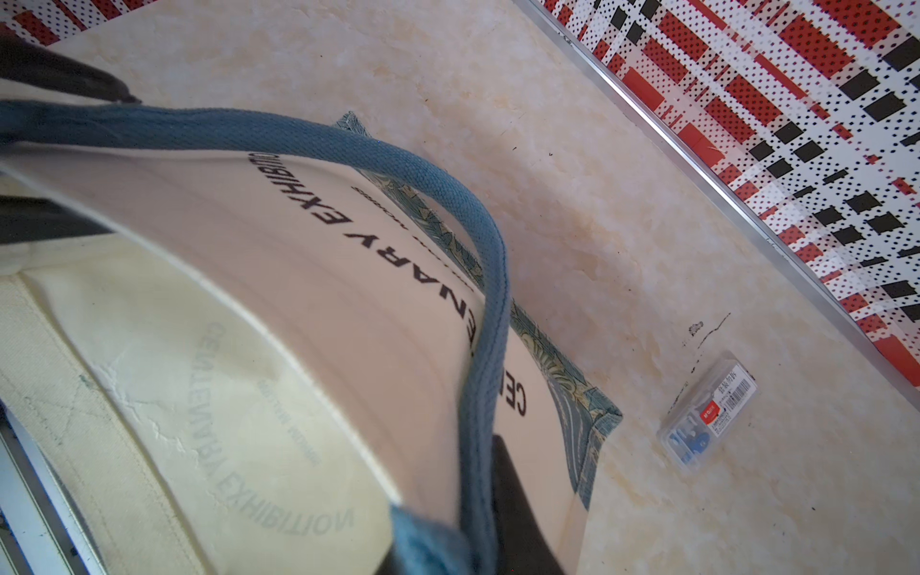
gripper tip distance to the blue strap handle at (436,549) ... 38 millimetres.
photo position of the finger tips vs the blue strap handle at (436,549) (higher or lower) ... Higher.
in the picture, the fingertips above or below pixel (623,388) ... Below.
